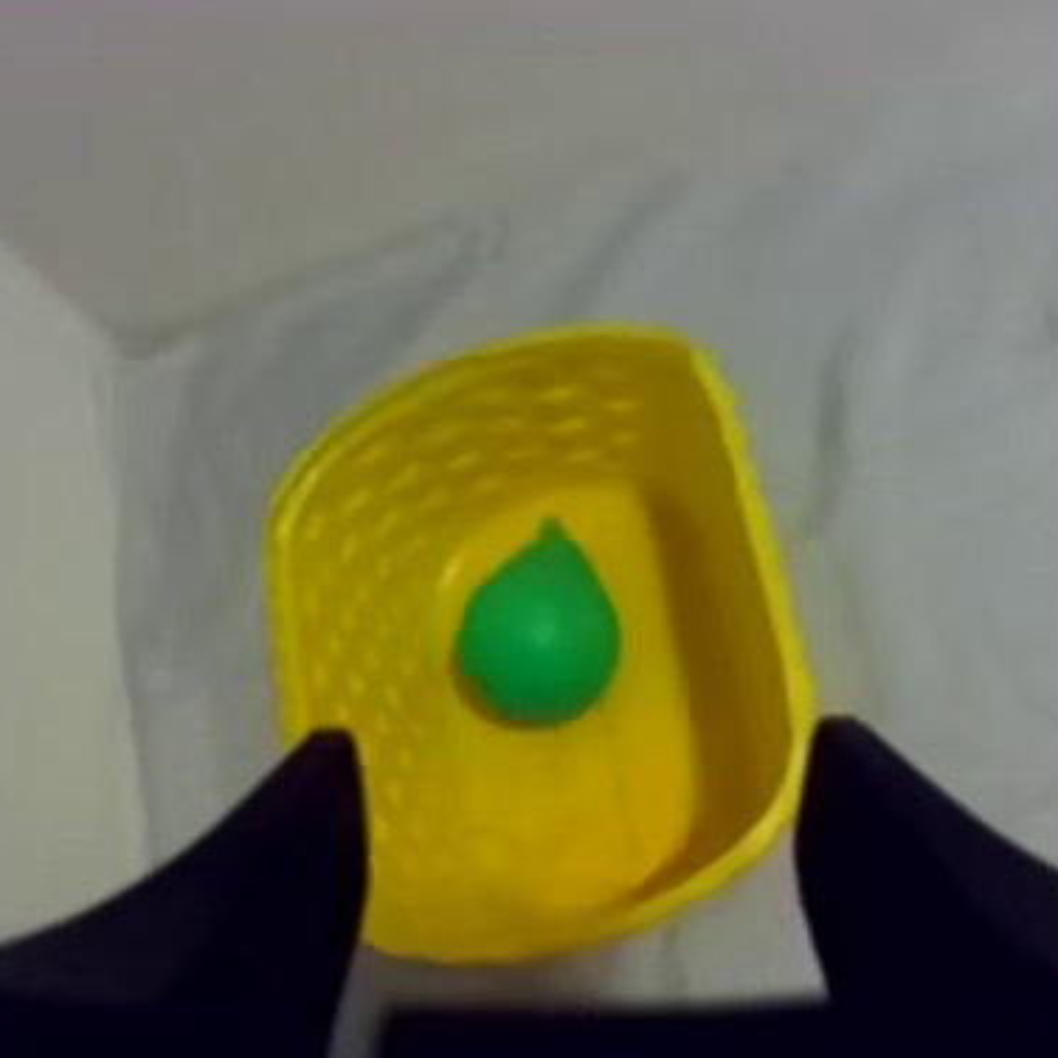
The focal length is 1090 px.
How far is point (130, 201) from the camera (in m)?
0.57
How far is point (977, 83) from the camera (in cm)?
55.4
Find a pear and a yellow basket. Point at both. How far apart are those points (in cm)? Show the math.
Pear: pixel (538, 634), depth ≈ 41.3 cm
Yellow basket: pixel (347, 578), depth ≈ 48.0 cm
Difference across the image ≈ 8.8 cm
Depth difference = 48.0 - 41.3 = 6.7 cm
Straight-line distance = sqrt(difference across the image^2 + depth difference^2) = sqrt(8.8^2 + 6.7^2) = 11.1 cm
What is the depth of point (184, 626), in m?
0.58
